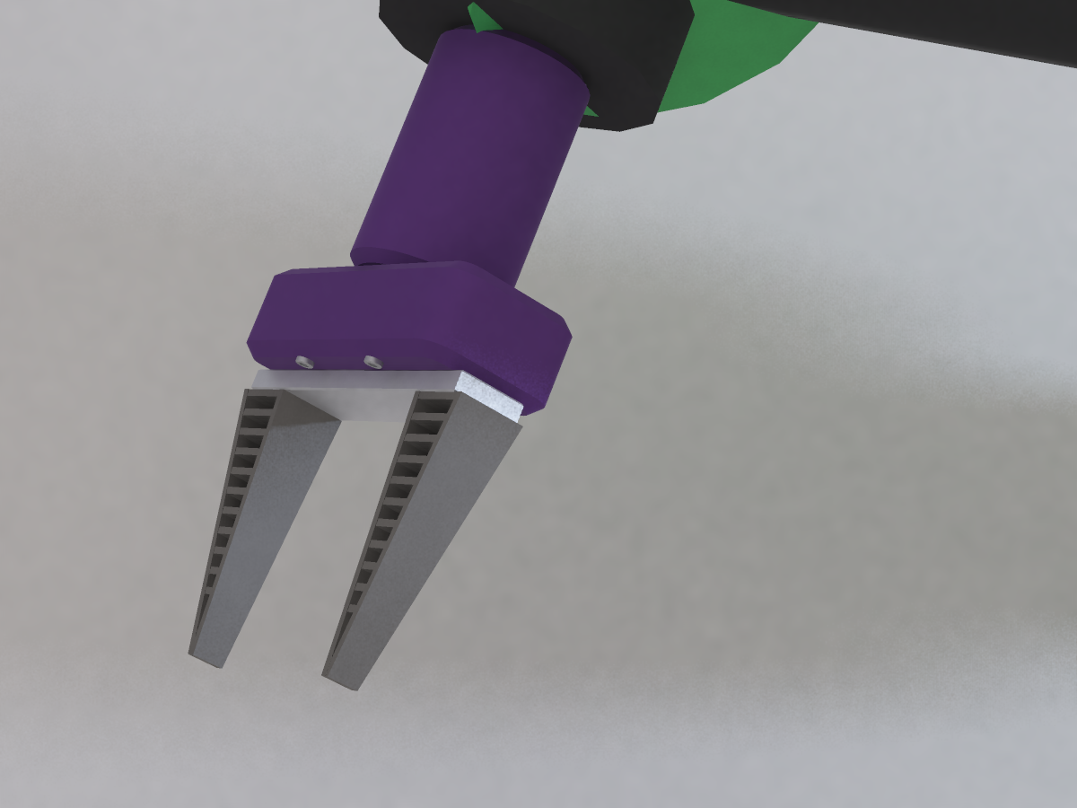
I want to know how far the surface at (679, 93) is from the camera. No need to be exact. Roughly 85 cm
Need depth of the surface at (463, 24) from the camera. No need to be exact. Roughly 82 cm
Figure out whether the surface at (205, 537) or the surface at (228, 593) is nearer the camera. The surface at (228, 593)
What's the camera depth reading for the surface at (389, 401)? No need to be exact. Roughly 79 cm
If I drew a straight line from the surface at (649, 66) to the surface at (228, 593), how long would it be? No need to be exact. Roughly 18 cm
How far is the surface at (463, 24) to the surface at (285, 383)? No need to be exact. Roughly 11 cm
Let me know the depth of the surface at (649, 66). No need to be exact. Roughly 81 cm
